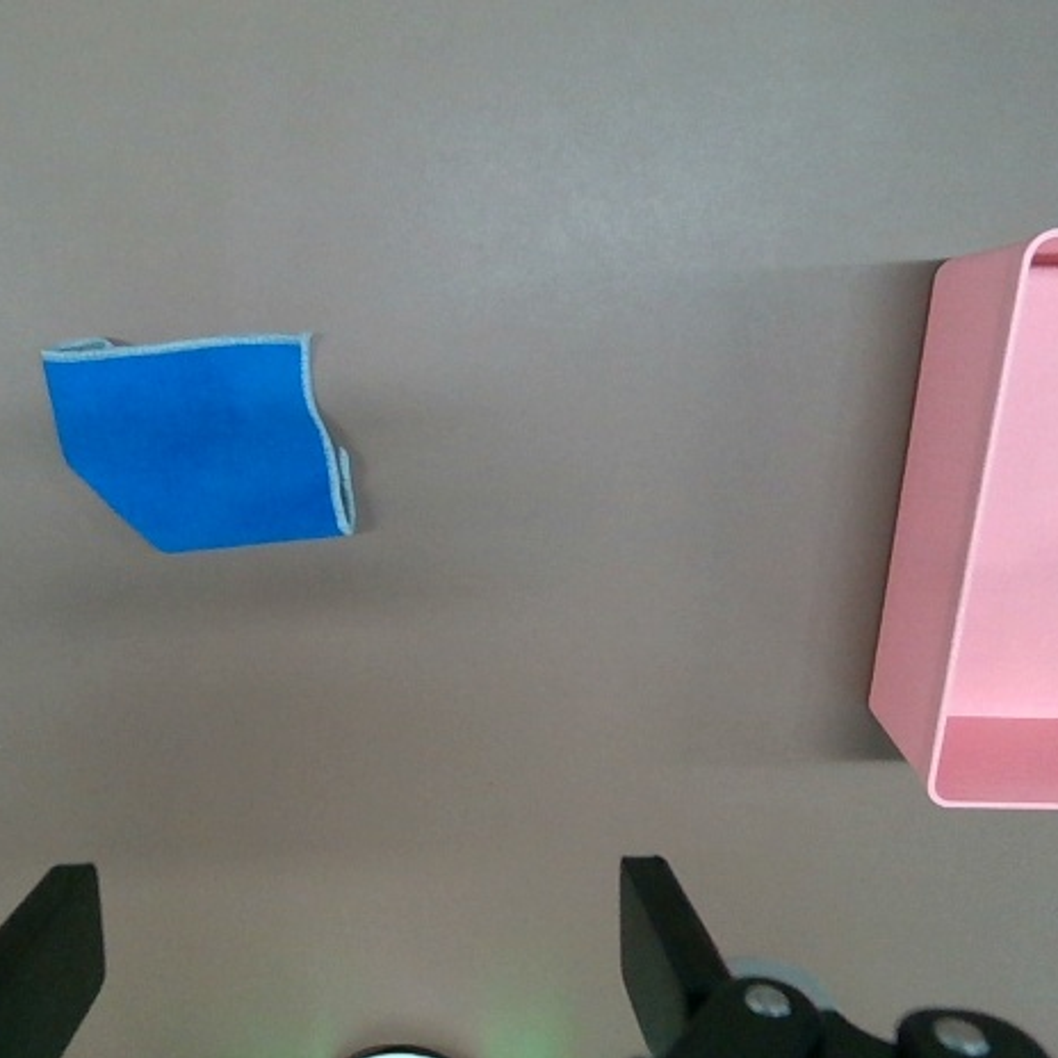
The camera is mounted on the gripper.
Is the 9 centimeters finger gap too small to fit the cloth at pixel (197, 441)? (Y/N)
Y
To get to the cloth at pixel (197, 441) in this view, which way must the pink bin at pixel (1036, 527) slide, left or right?
Left
